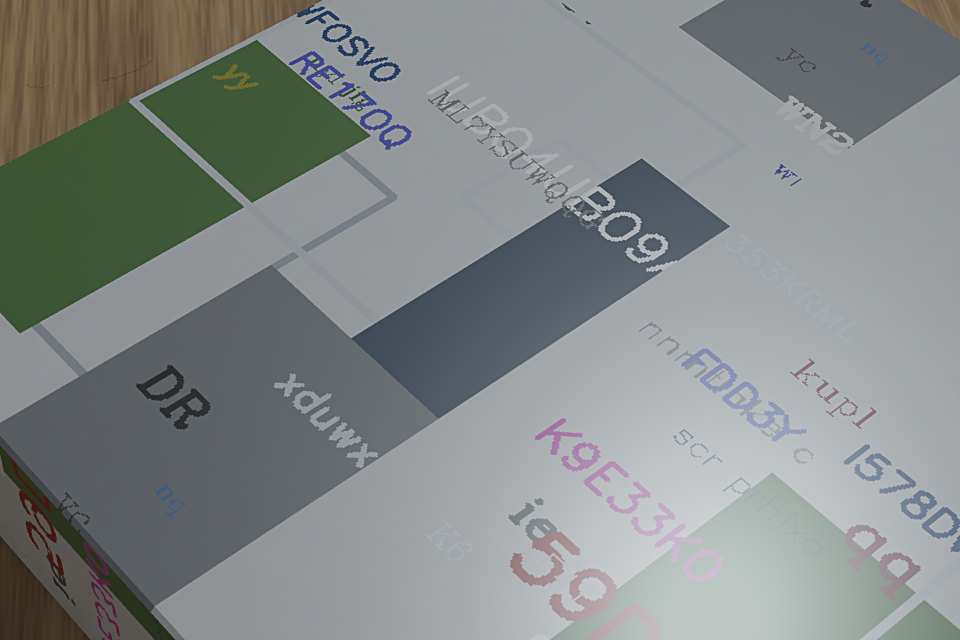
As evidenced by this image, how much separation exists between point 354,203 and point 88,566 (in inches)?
3.21

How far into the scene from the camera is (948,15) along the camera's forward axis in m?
0.45

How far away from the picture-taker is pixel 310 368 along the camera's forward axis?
325 millimetres

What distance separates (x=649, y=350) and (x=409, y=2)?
9.7cm

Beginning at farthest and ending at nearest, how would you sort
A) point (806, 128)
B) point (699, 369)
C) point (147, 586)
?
point (806, 128), point (699, 369), point (147, 586)

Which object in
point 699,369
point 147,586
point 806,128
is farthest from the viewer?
point 806,128

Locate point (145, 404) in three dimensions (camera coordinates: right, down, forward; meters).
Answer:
(-0.053, 0.013, 0.319)

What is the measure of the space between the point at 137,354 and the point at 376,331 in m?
0.04

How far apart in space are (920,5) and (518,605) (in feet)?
0.69

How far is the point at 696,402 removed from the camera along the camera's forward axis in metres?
0.32

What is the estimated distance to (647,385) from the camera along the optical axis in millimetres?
325

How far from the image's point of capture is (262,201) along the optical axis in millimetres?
350

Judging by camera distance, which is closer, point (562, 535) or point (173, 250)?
point (562, 535)

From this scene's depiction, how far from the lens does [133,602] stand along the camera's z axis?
0.980 feet

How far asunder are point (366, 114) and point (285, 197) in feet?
0.08

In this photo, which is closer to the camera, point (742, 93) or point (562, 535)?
point (562, 535)

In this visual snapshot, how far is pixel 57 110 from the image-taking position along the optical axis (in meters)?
0.41

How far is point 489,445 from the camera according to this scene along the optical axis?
316mm

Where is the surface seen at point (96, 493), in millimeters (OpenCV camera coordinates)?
(-59, 27, 307)

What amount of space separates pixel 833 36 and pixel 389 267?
0.344ft

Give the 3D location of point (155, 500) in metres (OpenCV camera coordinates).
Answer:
(-0.050, 0.028, 0.306)

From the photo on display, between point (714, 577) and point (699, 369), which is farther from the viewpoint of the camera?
point (699, 369)

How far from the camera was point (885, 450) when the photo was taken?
31.8cm
